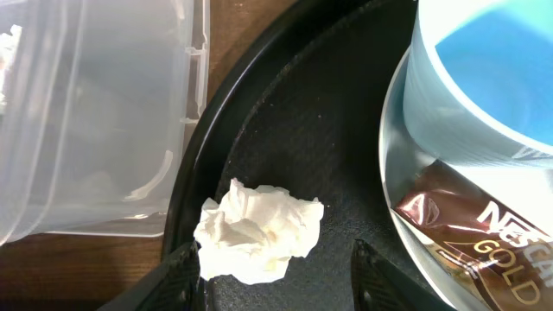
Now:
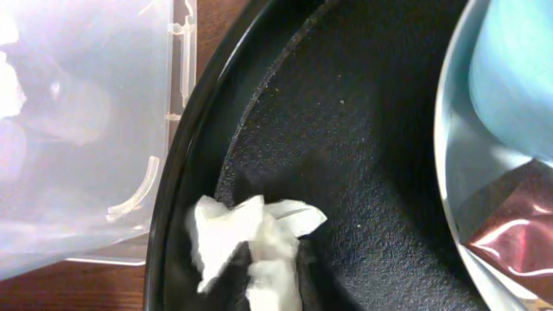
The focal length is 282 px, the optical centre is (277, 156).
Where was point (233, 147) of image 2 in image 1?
[235, 146]
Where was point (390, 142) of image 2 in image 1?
[352, 147]
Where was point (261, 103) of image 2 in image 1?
[259, 113]
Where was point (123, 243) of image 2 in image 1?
[138, 221]
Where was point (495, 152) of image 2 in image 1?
[418, 155]
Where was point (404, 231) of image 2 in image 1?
[360, 210]
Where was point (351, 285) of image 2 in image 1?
[321, 249]
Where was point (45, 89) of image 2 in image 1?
[69, 91]
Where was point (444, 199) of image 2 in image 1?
[383, 182]
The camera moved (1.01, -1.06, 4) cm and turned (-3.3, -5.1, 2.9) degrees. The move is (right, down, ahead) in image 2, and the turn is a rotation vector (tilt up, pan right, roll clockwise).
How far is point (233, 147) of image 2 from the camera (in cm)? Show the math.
Same point in image 1: (235, 146)
Lens distortion: small
With the camera's turn undone = (235, 146) rotated by (3.3, 5.1, -2.9) degrees = (259, 131)
Parallax in x = 259 - 233 = 26 px
Pixels from centre = 259 - 277 = -18 px
Depth = (focal length × move right - pixels from centre × move ahead) / parallax = (282 × 1.01 - (-18) × 4) / 26 = (284.82 - (-72)) / 26 = 356.82 / 26 = 13.7 cm
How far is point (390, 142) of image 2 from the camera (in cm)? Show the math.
Same point in image 1: (352, 147)
Lens distortion: small
With the camera's turn undone = (352, 147) rotated by (3.3, 5.1, -2.9) degrees = (379, 126)
Parallax in y = 126 - 142 = -16 px
Pixels from centre = 126 - 156 = -30 px
Depth = (focal length × move down - pixels from centre × move ahead) / parallax = (282 × (-1.06) - (-30) × 4) / (-16) = (-298.92 - (-120)) / (-16) = -178.92 / (-16) = 11.2 cm
